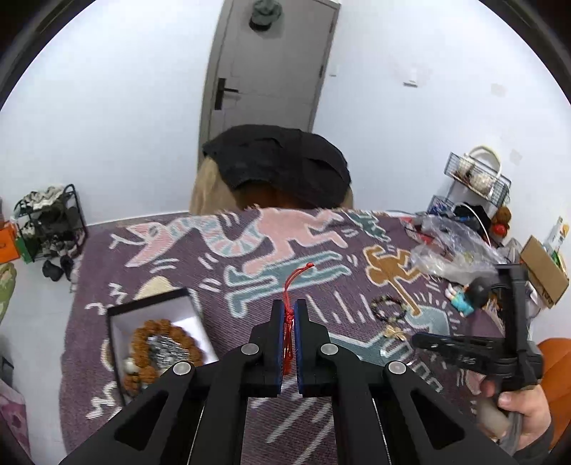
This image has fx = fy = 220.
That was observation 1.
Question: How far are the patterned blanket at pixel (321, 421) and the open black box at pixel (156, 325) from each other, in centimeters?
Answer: 20.8 cm

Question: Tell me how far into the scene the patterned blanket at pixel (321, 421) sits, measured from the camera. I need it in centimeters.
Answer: 18.0 cm

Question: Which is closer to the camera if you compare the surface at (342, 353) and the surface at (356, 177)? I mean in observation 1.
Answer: the surface at (342, 353)

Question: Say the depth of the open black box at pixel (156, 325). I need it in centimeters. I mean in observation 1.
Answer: 20.3 cm

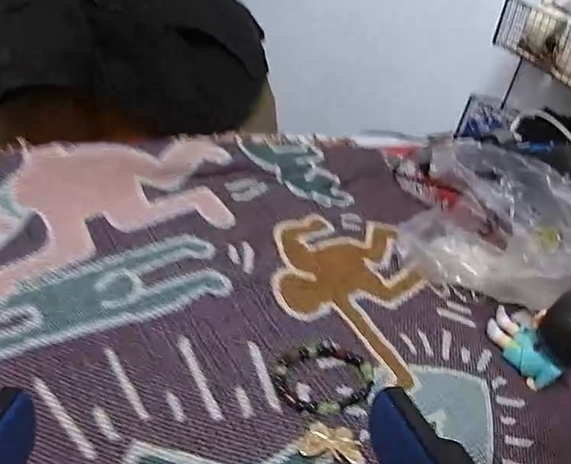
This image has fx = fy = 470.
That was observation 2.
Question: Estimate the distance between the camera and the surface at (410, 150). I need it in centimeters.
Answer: 65.0 cm

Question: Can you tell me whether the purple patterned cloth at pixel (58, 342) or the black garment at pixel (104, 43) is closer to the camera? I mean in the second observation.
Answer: the purple patterned cloth

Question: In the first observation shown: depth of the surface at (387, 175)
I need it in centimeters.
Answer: 107.8 cm

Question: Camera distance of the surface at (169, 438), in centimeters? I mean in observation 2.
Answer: 23.7 cm

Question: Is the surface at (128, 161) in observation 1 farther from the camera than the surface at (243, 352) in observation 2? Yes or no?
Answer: yes

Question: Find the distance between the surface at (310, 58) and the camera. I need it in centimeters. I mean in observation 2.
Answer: 126.0 cm

